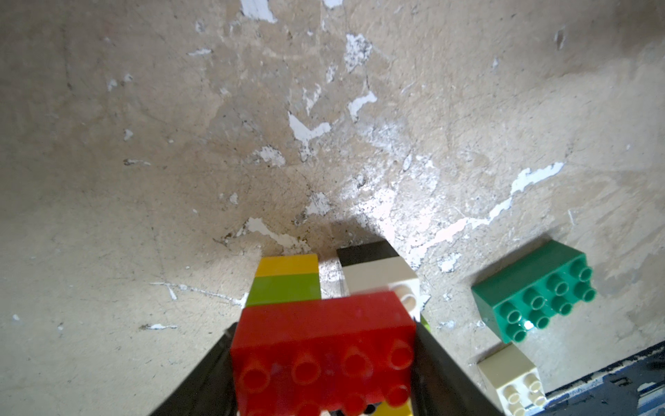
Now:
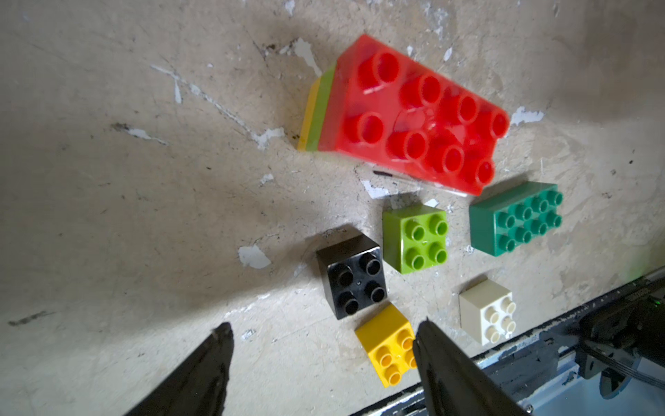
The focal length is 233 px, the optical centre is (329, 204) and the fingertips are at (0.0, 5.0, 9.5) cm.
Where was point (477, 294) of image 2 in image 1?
[496, 366]
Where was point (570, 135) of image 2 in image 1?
[615, 168]
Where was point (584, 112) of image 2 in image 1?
[635, 132]
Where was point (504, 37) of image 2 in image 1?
[482, 110]
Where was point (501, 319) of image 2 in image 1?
[525, 395]
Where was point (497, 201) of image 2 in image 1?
[502, 284]
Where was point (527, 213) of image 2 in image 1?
[537, 301]
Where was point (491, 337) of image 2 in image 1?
[514, 412]
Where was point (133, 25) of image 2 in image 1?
[130, 263]
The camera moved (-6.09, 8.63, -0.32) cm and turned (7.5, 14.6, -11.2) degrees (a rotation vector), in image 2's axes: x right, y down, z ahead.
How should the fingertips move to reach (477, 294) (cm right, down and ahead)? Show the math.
Match in image 1: (496, 366)
Lens distortion: small
With the camera's turn undone = (496, 366) rotated by (-7.5, -14.6, 11.2) degrees = (396, 416)
Disparity in y = 416 - 294 = 122 px
Pixels from centre = 416 - 204 = 212 px
Depth = (focal length * move down - pixels from centre * move ahead) / disparity = (233 * 8.63 - 212 * (-0.32)) / 122 = (2010.79 - (-67.84)) / 122 = 2078.63 / 122 = 17.0 cm
Right of the camera: about 10.8 cm
Down from the camera: about 6.2 cm
From the fingertips = (right, down, depth) - fingertips = (10.8, 6.2, 17.0) - (0.0, 5.0, 9.5) = (10.8, 1.2, 7.5) cm
Between the fingers? no
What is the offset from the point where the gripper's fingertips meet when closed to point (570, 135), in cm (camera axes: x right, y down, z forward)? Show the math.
Match in image 1: (615, 168)
Lens distortion: small
With the camera's turn undone = (615, 168) rotated by (-7.5, -14.6, 11.2) degrees = (499, 242)
Disparity in y = 242 - 135 = 107 px
Pixels from centre = 242 - 204 = 38 px
Depth = (focal length * move down - pixels from centre * move ahead) / disparity = (233 * 8.63 - 38 * (-0.32)) / 107 = (2010.79 - (-12.16)) / 107 = 2022.95 / 107 = 18.9 cm
Right of the camera: about 19.6 cm
Down from the camera: about -5.2 cm
From the fingertips = (right, down, depth) - fingertips = (19.6, -5.2, 18.9) - (0.0, 5.0, 9.5) = (19.6, -10.2, 9.4) cm
Between the fingers? no
